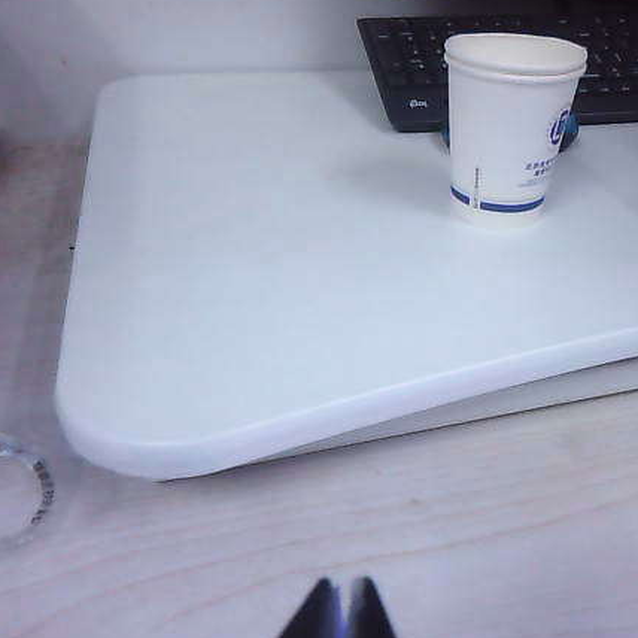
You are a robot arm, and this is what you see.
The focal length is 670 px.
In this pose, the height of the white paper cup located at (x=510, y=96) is 0.092 m.
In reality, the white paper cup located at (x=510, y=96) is 0.060 m wide.
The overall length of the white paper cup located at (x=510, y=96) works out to 0.103 m.
